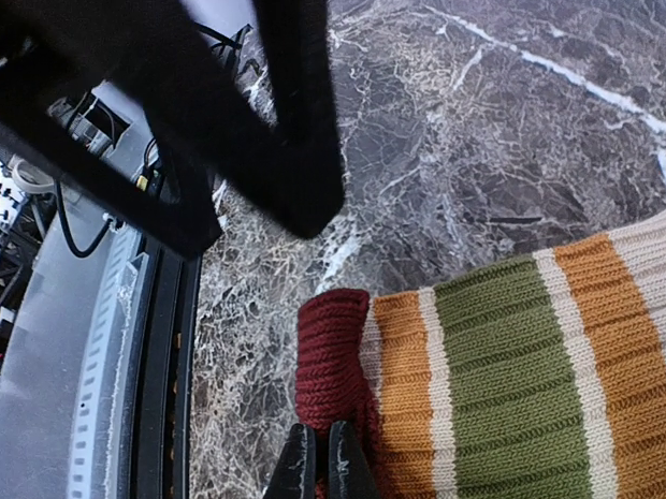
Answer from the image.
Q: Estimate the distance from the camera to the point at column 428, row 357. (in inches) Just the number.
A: 3.8
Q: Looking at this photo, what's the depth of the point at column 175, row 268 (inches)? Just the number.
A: 8.0
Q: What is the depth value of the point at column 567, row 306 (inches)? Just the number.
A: 3.1
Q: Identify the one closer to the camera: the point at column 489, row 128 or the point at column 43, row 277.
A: point at column 489, row 128
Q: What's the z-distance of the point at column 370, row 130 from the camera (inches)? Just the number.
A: 6.7
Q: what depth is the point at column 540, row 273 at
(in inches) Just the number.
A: 3.4
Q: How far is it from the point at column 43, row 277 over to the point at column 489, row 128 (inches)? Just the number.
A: 22.0
